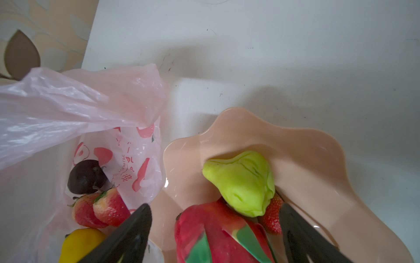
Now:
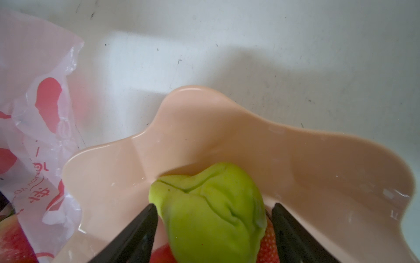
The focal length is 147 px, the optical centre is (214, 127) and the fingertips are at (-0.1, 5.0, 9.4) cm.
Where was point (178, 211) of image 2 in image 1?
[226, 170]
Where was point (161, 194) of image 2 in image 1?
[213, 166]
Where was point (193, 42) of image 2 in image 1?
[230, 83]
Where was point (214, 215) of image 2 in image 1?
[247, 171]
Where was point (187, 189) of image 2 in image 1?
[228, 163]
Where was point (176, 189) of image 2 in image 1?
[222, 163]
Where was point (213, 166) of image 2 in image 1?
[243, 152]
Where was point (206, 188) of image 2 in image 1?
[241, 160]
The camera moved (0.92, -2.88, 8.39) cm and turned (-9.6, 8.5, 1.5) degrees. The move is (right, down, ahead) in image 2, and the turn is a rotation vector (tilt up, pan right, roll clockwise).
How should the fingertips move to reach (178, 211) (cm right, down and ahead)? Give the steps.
In image 1: (226, 170)
Lens distortion: small
With the camera's turn undone = (226, 170) rotated by (9.6, -8.5, -1.5) degrees = (205, 144)
Shift in y = 144 - 211 = -67 px
Pixels from centre = 144 - 127 = 17 px
Depth = (focal length · move down - pixels from centre · move ahead) / shift = (147 · (-2.88) - 17 · 8.39) / (-67) = (-423.36 - 142.63) / (-67) = -565.99 / (-67) = 8.4 cm
Right of the camera ≈ -2.1 cm
Down from the camera ≈ 4.5 cm
From the fingertips = (right, down, depth) - fingertips = (-2.1, 4.5, 8.4) - (-0.1, 5.0, 9.4) = (-2.0, -0.5, -1.0) cm
Between the fingers? yes
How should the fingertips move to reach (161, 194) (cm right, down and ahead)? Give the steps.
In image 1: (213, 166)
Lens distortion: small
With the camera's turn undone = (213, 166) rotated by (9.6, -8.5, -1.5) degrees = (192, 141)
Shift in y = 141 - 194 = -53 px
Pixels from centre = 141 - 127 = 14 px
Depth = (focal length · move down - pixels from centre · move ahead) / shift = (147 · (-2.88) - 14 · 8.39) / (-53) = (-423.36 - 117.46) / (-53) = -540.82 / (-53) = 10.2 cm
Right of the camera ≈ -3.6 cm
Down from the camera ≈ 4.3 cm
From the fingertips = (right, down, depth) - fingertips = (-3.6, 4.3, 10.2) - (-0.1, 5.0, 9.4) = (-3.5, -0.7, 0.8) cm
Between the fingers? maybe
